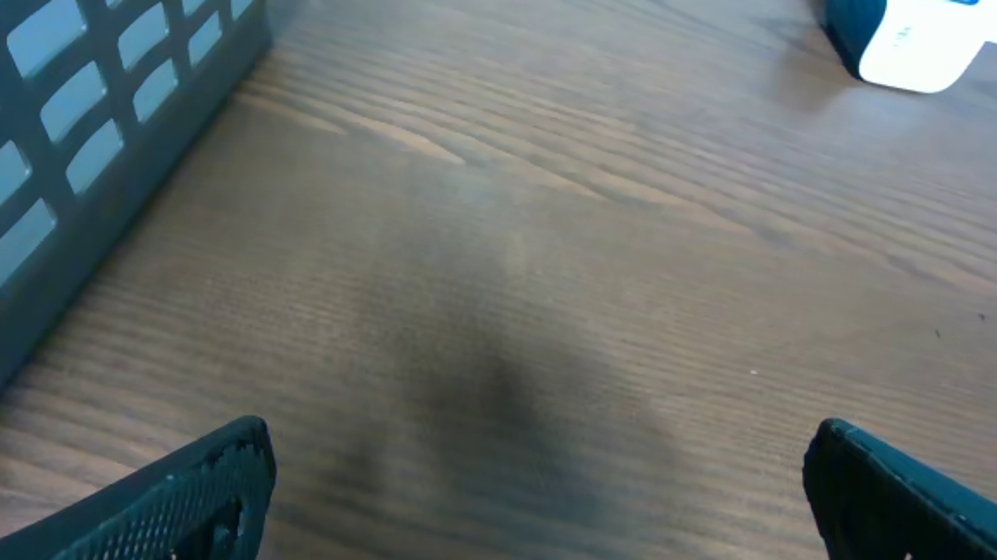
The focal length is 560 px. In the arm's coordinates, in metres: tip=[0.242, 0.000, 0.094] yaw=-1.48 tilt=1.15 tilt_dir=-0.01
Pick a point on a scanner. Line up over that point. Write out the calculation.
Scanner: pixel (910, 19)
Where the gripper would land: below the picture
Offset right in the picture ~ 0.277 m
Offset up in the picture ~ 0.339 m
Picture right, in the arm's axes = (cos(yaw), sin(yaw)) = (cos(-1.48), sin(-1.48)) = (0.091, -0.996)
Picture up, in the arm's axes = (-sin(yaw), cos(yaw)) = (0.996, 0.091)
Move = offset right * picture right + offset up * picture up = 0.277 * (0.091, -0.996) + 0.339 * (0.996, 0.091) = (0.363, -0.245) m
Target = tip + move = (0.242, 0.000) + (0.363, -0.245) = (0.605, -0.245) m
Distance to move = sqrt(0.363**2 + (-0.245)**2) = 0.438 m
Lined up already (within 0.02 m)? 0.438 >= 0.02, so no
